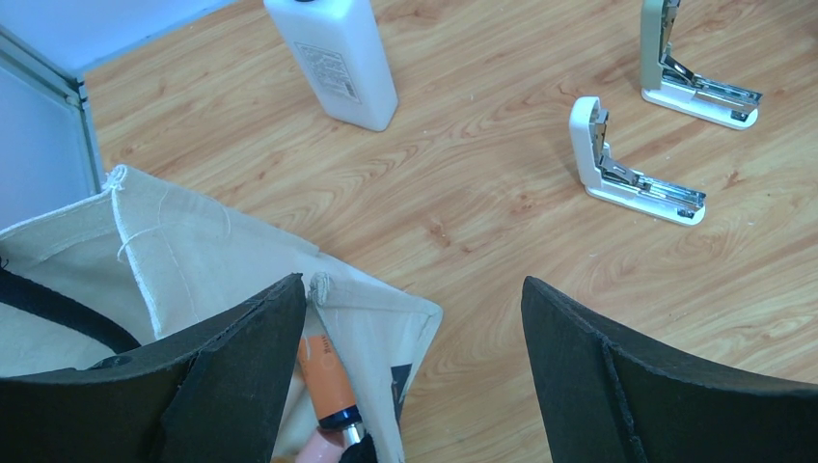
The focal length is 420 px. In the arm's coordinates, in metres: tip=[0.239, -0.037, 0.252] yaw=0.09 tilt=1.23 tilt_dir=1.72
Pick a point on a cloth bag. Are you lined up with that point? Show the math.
Cloth bag: at (157, 256)
Going straight down, the gripper lands at: (457, 342)
Gap right in the picture ≈ -0.119 m
Gap up in the picture ≈ 0.019 m
Picture right, in the arm's axes = (cos(yaw), sin(yaw)) = (cos(0.09), sin(0.09)) = (0.996, 0.090)
Picture up, in the arm's axes = (-sin(yaw), cos(yaw)) = (-0.090, 0.996)
Move = gap right * picture right + gap up * picture up = -0.119 * (0.996, 0.090) + 0.019 * (-0.090, 0.996) = (-0.120, 0.008) m
Target = tip + move = (0.239, -0.037) + (-0.120, 0.008) = (0.119, -0.029) m
Length of the move = sqrt((-0.120)^2 + 0.008^2) = 0.120 m
Lined up (within 0.02 m)? 0.120 >= 0.02, so no
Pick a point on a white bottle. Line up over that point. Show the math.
White bottle: at (328, 28)
Going straight down, the gripper lands at: (457, 342)
Gap right in the picture ≈ -0.083 m
Gap up in the picture ≈ 0.222 m
Picture right, in the arm's axes = (cos(yaw), sin(yaw)) = (cos(0.09), sin(0.09)) = (0.996, 0.090)
Picture up, in the arm's axes = (-sin(yaw), cos(yaw)) = (-0.090, 0.996)
Move = gap right * picture right + gap up * picture up = -0.083 * (0.996, 0.090) + 0.222 * (-0.090, 0.996) = (-0.103, 0.214) m
Target = tip + move = (0.239, -0.037) + (-0.103, 0.214) = (0.136, 0.177) m
Length of the move = sqrt((-0.103)^2 + 0.214^2) = 0.237 m
Lined up before the move (within 0.02 m)? 0.237 >= 0.02, so no
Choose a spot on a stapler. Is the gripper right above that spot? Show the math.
Stapler: at (722, 103)
Going straight down, the gripper lands at: (457, 342)
Gap right in the picture ≈ 0.263 m
Gap up in the picture ≈ 0.219 m
Picture right, in the arm's axes = (cos(yaw), sin(yaw)) = (cos(0.09), sin(0.09)) = (0.996, 0.090)
Picture up, in the arm's axes = (-sin(yaw), cos(yaw)) = (-0.090, 0.996)
Move = gap right * picture right + gap up * picture up = 0.263 * (0.996, 0.090) + 0.219 * (-0.090, 0.996) = (0.242, 0.242) m
Target = tip + move = (0.239, -0.037) + (0.242, 0.242) = (0.481, 0.205) m
Length of the move = sqrt(0.242^2 + 0.242^2) = 0.342 m
Lined up (within 0.02 m)? 0.342 >= 0.02, so no
